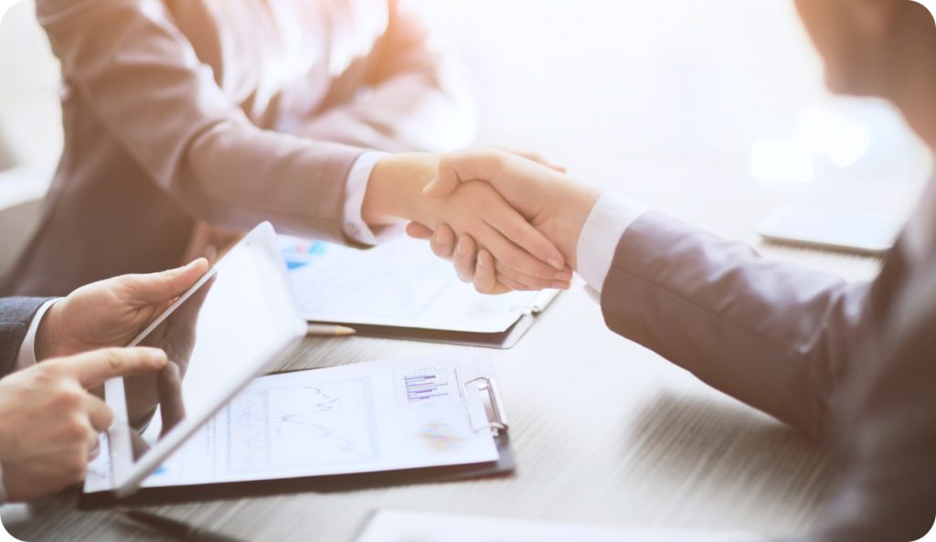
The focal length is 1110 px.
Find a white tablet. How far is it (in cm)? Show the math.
Location: (202, 356)
Endpoints: (112, 479), (281, 257)
Apparent span = √((281 - 112)² + (479 - 257)²) = 279 px
Actual span ≈ 19.2 cm
Depth = focal length · actual span / apparent span = 1110 · 19.2 / 279 = 76.4 cm
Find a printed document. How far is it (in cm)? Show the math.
Location: (335, 424)
Endpoints: (90, 469), (480, 398)
Apparent span = √((480 - 90)² + (469 - 398)²) = 396 px
Actual span ≈ 28.7 cm
Depth = focal length · actual span / apparent span = 1110 · 28.7 / 396 = 80.4 cm
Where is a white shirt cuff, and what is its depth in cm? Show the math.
Location: (603, 238)
Endpoints: (588, 287), (620, 196)
Apparent span = √((620 - 588)² + (287 - 196)²) = 96 px
Actual span ≈ 7.6 cm
Depth = focal length · actual span / apparent span = 1110 · 7.6 / 96 = 87.9 cm
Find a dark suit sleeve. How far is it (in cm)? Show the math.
Location: (737, 317)
Endpoints: (613, 261), (847, 370)
Apparent span = √((847 - 613)² + (370 - 261)²) = 258 px
Actual span ≈ 18.3 cm
Depth = focal length · actual span / apparent span = 1110 · 18.3 / 258 = 78.7 cm
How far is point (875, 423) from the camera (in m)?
0.62
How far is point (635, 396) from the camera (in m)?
0.83
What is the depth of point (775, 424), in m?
0.78
